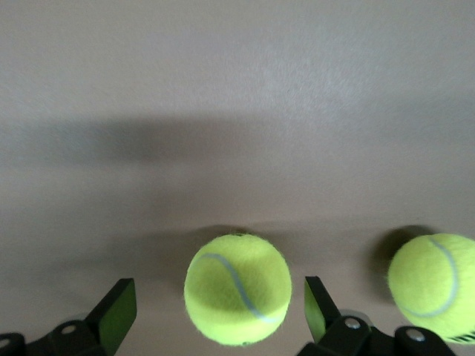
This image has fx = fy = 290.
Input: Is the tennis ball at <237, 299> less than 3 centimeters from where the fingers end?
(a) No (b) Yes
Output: b
